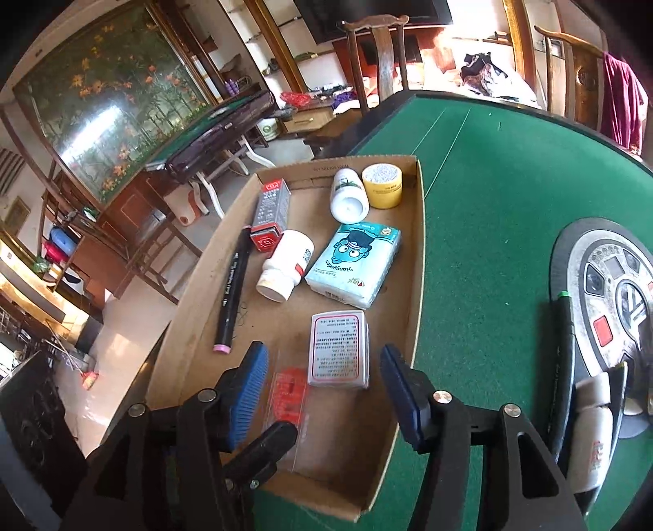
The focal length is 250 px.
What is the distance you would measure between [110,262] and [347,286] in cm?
275.0

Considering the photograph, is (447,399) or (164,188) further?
(164,188)

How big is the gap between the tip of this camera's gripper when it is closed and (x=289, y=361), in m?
0.065

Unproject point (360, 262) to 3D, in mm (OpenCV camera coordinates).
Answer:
(29, -16, 189)

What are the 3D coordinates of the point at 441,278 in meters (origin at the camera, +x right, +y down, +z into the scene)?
(0.096, -0.004, 0.187)

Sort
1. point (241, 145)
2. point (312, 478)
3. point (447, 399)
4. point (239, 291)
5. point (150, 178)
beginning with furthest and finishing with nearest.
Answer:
point (150, 178) → point (241, 145) → point (239, 291) → point (312, 478) → point (447, 399)

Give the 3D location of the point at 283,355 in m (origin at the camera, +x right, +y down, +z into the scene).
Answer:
(-0.030, 0.056, 0.188)

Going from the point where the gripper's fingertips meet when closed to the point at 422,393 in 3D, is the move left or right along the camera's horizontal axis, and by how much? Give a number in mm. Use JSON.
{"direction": "right", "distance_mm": 34}

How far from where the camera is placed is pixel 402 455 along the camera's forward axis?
128 millimetres

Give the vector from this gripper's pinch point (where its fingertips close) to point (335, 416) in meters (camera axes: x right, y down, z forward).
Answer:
(0.008, 0.054, 0.024)

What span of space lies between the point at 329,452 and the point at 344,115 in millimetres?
1421

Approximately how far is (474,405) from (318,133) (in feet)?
4.122

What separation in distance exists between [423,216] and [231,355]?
19.7 cm

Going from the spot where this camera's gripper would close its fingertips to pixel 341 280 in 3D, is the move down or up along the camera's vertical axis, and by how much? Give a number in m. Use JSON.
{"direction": "up", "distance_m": 0.038}

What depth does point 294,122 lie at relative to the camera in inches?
84.53

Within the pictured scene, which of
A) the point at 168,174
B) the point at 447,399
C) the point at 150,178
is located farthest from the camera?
the point at 150,178

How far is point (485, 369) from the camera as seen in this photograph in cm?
13.8

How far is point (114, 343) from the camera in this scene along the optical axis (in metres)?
1.656

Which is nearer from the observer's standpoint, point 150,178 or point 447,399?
point 447,399

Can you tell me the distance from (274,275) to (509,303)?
18.6 centimetres

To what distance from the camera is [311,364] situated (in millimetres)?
143

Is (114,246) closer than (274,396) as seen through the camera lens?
No

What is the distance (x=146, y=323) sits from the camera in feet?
5.157

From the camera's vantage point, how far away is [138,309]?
1.727 m

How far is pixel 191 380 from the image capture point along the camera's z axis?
20.6 cm

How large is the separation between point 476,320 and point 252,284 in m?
0.201

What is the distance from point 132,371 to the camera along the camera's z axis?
53.87 inches
